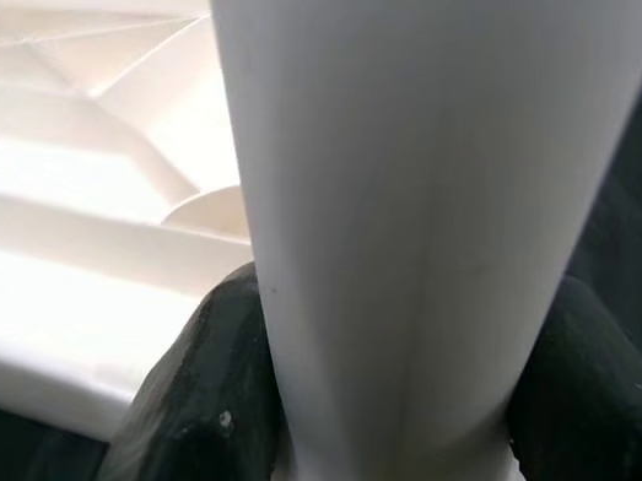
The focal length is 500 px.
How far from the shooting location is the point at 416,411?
61 mm

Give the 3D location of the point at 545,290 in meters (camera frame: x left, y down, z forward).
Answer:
(-0.027, 0.006, 0.058)

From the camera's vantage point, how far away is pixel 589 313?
0.204 ft

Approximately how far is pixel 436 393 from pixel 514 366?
0.036ft

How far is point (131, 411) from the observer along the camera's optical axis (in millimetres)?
61

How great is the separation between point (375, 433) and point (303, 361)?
13mm

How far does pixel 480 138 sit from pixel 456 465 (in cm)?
4.4

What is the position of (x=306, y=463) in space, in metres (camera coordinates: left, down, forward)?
(0.002, 0.031, 0.070)

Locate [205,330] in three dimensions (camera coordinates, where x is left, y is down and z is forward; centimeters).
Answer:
(1.5, 1.2, 6.5)

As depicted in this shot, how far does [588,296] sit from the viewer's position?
2.55 inches

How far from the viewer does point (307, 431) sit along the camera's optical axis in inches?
2.66

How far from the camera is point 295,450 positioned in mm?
71

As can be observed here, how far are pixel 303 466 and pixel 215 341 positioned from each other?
0.02 m

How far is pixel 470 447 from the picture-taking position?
0.07 meters

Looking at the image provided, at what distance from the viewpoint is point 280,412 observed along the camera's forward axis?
7.0 centimetres

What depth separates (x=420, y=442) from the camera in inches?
2.53
